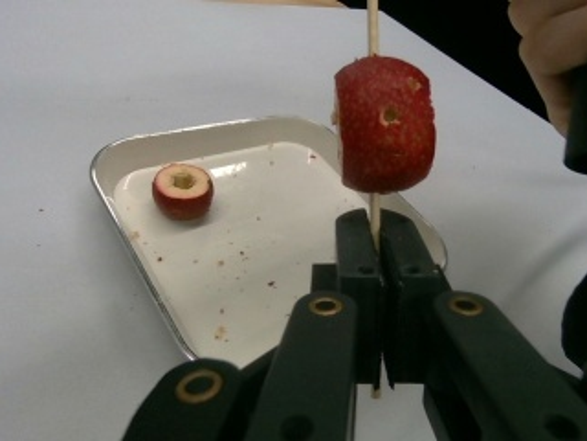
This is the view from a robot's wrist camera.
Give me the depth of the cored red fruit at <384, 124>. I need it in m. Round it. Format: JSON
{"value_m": 0.08}

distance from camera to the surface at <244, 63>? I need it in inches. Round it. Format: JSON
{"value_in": 14}

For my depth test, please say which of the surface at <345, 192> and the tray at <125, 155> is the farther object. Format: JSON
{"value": "surface at <345, 192>"}

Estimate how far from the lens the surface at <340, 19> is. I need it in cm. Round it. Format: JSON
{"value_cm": 51}

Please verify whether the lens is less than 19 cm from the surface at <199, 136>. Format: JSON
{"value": false}

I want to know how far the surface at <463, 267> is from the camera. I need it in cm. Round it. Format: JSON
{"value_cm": 24}

